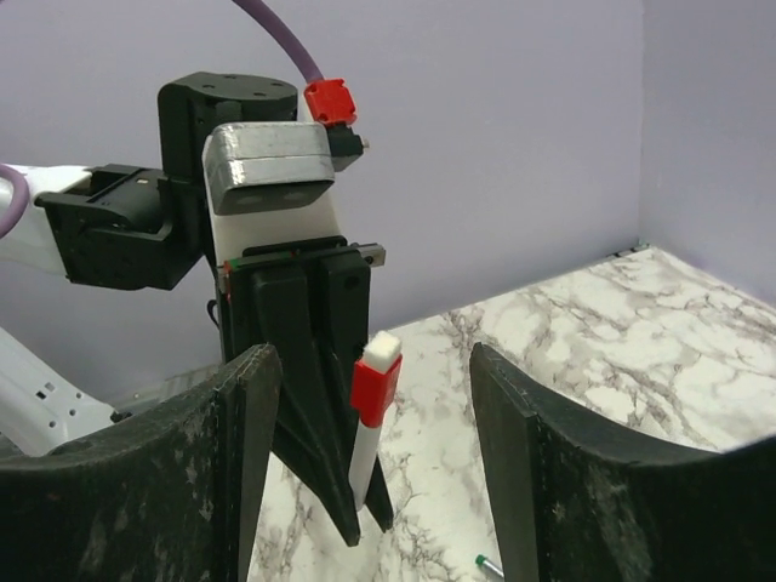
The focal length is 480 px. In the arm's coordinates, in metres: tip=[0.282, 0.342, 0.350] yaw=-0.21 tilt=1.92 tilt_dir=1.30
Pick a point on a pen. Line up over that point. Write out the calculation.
Pen: at (376, 372)
Going straight down, the gripper lands at: (376, 368)
Offset right in the picture ≈ 0.000 m
Offset up in the picture ≈ 0.002 m
Picture right, in the arm's axes = (cos(yaw), sin(yaw)) = (cos(-0.21), sin(-0.21)) = (0.978, -0.208)
Picture up, in the arm's axes = (-sin(yaw), cos(yaw)) = (0.208, 0.978)
Move = offset right · picture right + offset up · picture up = 0.000 · (0.978, -0.208) + 0.002 · (0.208, 0.978) = (0.000, 0.002) m
Goal = tip + move = (0.282, 0.342) + (0.000, 0.002) = (0.282, 0.344) m
Length of the move = √(0.000² + 0.002²) = 0.002 m
Lined up to begin with (within 0.02 m)? 0.002 < 0.02, so yes
